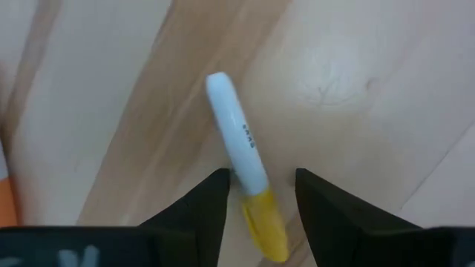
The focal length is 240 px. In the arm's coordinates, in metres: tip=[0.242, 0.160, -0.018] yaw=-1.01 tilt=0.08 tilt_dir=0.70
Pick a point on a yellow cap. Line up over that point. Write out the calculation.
Yellow cap: at (266, 225)
Spot straight below the gripper: (261, 175)
Gap right in the image: about 0.001 m
Gap up in the image: about -0.016 m
Image right, in the arm's axes = (cos(yaw), sin(yaw)) = (cos(-1.01), sin(-1.01)) = (0.532, -0.847)
Image up, in the arm's axes = (-sin(yaw), cos(yaw)) = (0.847, 0.532)
Move = gap right * image right + gap up * image up = 0.001 * (0.532, -0.847) + (-0.016) * (0.847, 0.532) = (-0.013, -0.009) m
Target = tip + move = (0.242, 0.160) + (-0.013, -0.009) = (0.229, 0.151) m
Distance to move = sqrt((-0.013)^2 + (-0.009)^2) = 0.016 m
Lined up already (within 0.02 m)? 0.016 < 0.02, so yes
